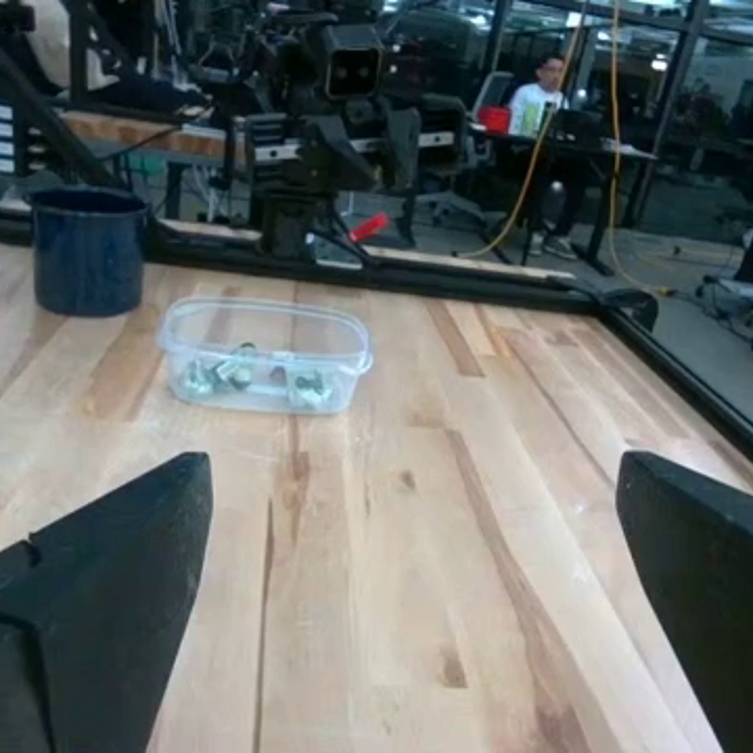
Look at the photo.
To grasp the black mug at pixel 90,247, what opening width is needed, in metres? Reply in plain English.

Width-wise, the black mug at pixel 90,247 comes in at 0.084 m.

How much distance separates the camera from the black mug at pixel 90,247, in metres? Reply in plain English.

The estimated depth of the black mug at pixel 90,247 from the camera is 0.542 m.

